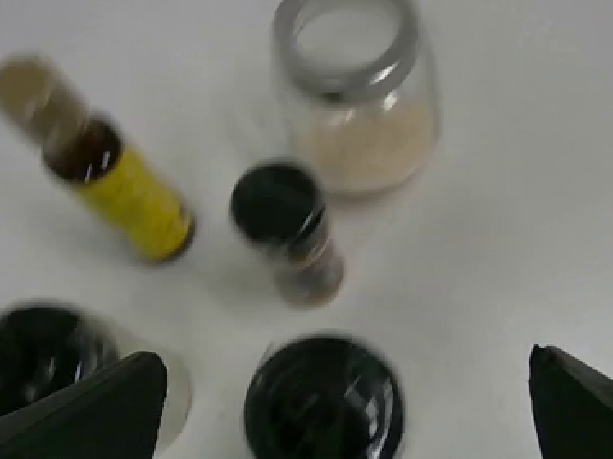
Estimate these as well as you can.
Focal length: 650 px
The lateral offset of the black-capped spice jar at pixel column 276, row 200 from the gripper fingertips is 33 millimetres left.
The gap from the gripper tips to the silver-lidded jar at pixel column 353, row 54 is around 194 millimetres.
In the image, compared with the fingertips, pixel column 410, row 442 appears lower.
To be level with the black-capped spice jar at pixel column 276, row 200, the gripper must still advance 119 millimetres.
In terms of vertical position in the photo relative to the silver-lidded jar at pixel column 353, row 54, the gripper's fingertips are further down.
